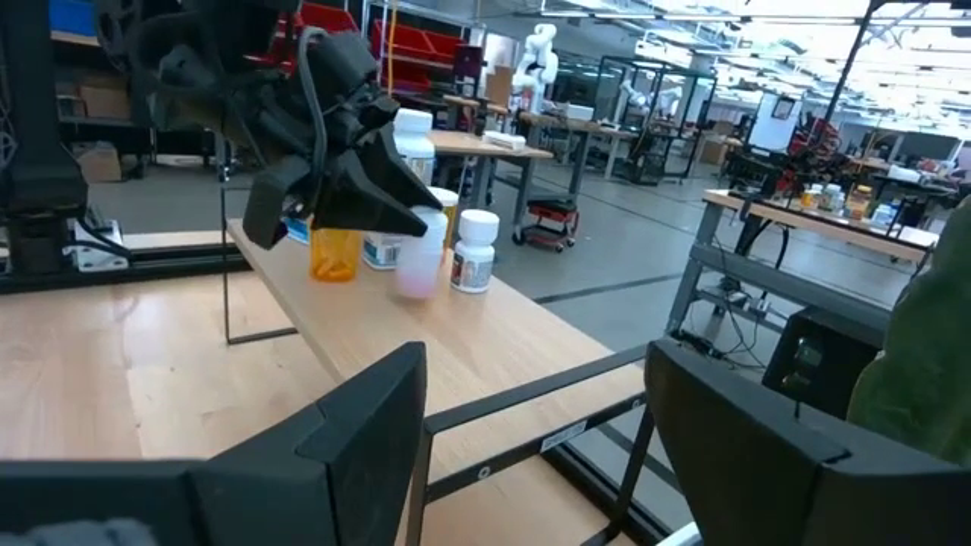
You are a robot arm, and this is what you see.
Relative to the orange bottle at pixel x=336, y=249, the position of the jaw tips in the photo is lower.
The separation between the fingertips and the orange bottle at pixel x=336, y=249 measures 12.7 in.
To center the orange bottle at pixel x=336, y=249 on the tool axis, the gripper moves 5.3 in left and 2.6 in down.
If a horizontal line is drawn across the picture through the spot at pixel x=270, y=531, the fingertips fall above it.
